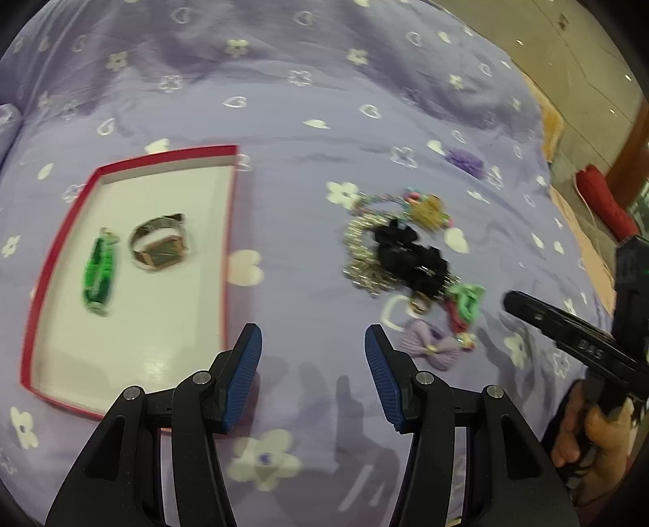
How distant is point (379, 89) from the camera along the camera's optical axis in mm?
418

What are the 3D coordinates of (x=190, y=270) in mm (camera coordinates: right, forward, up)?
(-105, 196, -4)

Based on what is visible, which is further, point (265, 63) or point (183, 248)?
point (265, 63)

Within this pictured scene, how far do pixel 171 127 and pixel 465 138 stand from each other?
2.040 feet

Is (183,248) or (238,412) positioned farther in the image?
(183,248)

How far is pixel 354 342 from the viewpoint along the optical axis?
0.181 metres

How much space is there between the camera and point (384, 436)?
0.426 feet

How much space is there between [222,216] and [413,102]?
485 millimetres

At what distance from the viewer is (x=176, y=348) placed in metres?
0.158

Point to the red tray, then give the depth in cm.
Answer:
(162, 304), 17.6 cm

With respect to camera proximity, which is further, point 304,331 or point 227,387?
point 304,331

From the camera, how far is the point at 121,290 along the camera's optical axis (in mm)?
175

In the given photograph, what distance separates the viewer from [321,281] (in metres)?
0.210

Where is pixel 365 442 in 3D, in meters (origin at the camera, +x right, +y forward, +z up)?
(0.033, 0.127, -0.110)

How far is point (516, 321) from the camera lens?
198mm

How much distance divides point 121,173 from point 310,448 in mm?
365

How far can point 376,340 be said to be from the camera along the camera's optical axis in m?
0.099

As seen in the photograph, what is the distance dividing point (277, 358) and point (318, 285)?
0.070 m
